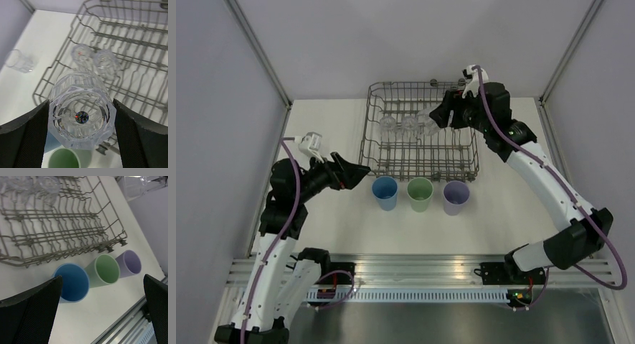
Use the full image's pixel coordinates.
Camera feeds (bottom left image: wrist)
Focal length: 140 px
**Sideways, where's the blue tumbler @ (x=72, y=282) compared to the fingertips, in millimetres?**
78 to the left

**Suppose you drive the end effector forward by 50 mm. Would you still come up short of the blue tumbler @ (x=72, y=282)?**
yes

